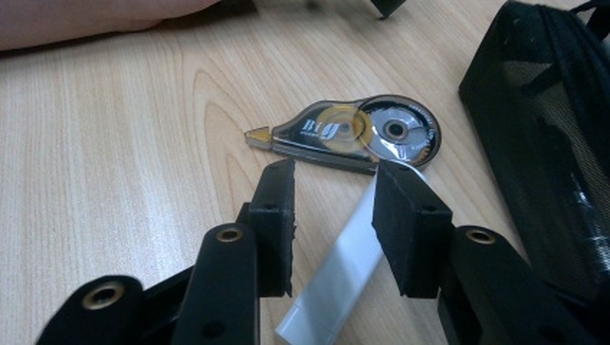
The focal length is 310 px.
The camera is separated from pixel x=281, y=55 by 21.1 cm.
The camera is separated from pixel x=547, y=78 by 12.5 cm.
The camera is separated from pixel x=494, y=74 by 15.8 cm.
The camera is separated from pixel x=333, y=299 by 11.9 cm.
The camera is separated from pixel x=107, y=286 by 5.8 cm.
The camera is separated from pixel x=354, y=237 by 12.9 cm.
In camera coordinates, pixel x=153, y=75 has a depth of 19.6 cm.
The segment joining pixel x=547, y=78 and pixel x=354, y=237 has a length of 10.1 cm.
